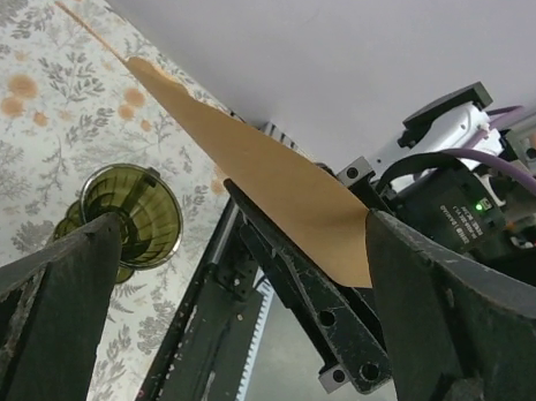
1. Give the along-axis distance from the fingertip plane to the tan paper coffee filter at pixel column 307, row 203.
Roughly 1.5 centimeters ahead of the tips.
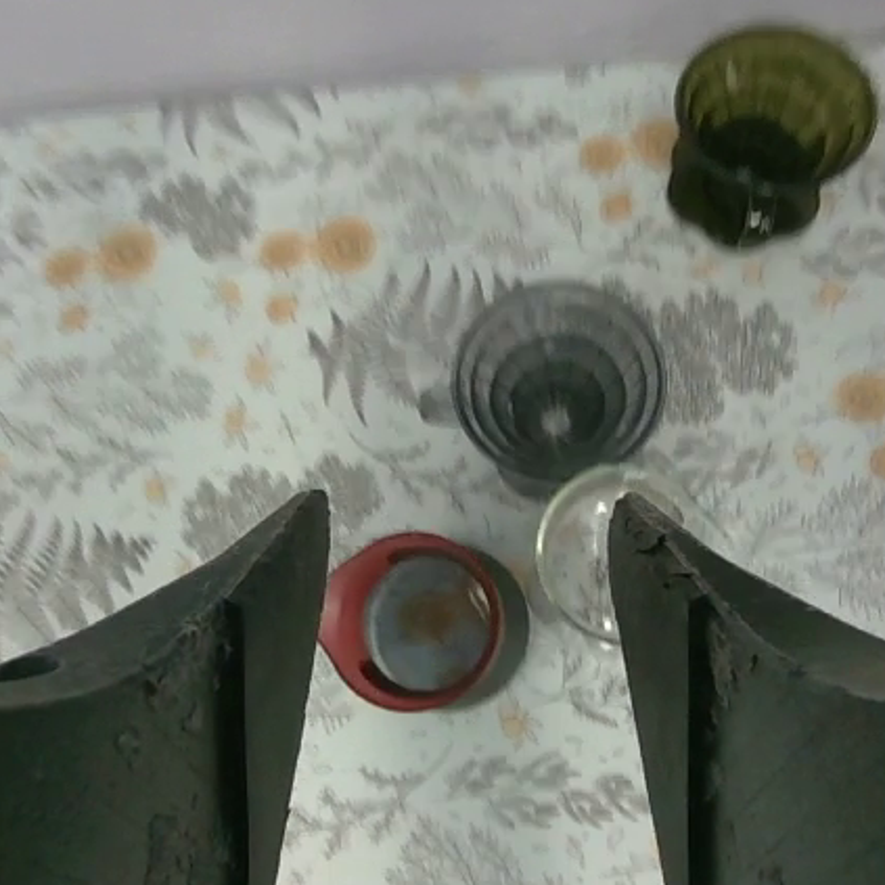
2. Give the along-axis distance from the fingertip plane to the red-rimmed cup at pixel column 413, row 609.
Roughly 12.7 centimeters ahead of the tips.
